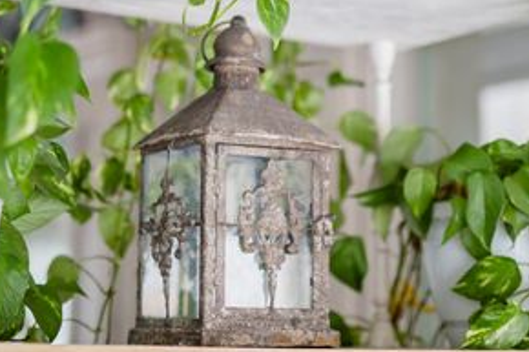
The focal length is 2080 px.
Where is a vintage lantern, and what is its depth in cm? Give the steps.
Location: (236, 217)
Endpoints: (232, 345), (239, 17)
Apparent size = sqrt((239 - 232)^2 + (345 - 17)^2) = 328 px
True size ≈ 29.0 cm
Distance from the camera = focal length * true size / apparent size = 2080 * 29.0 / 328 = 183.9 cm
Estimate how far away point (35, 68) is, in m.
1.541
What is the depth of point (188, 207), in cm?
183.9
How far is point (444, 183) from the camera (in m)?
2.144
